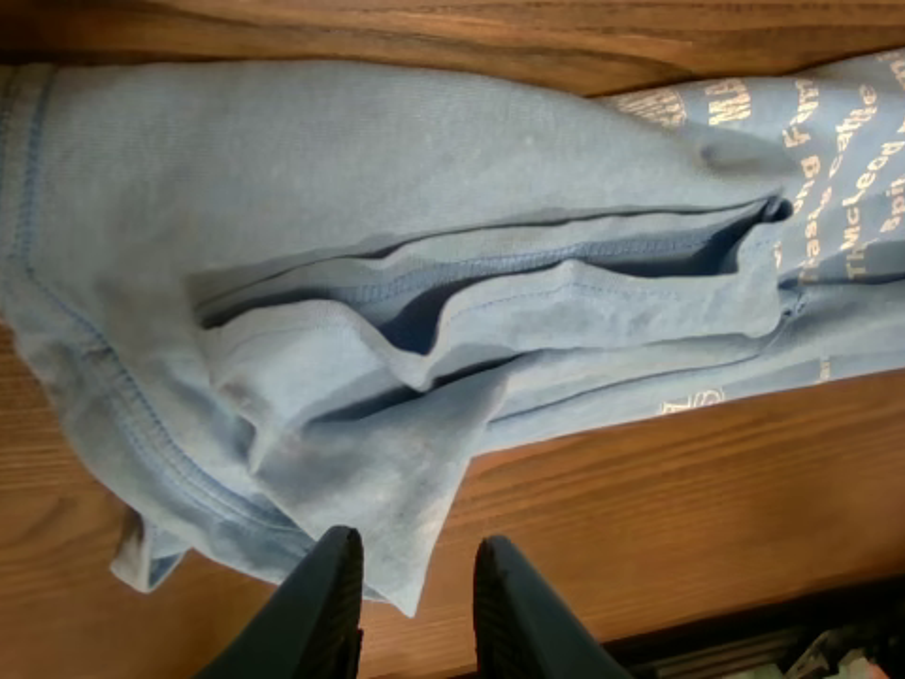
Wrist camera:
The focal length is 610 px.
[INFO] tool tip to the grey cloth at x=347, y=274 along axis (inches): 3.6
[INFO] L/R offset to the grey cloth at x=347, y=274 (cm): left by 2.0
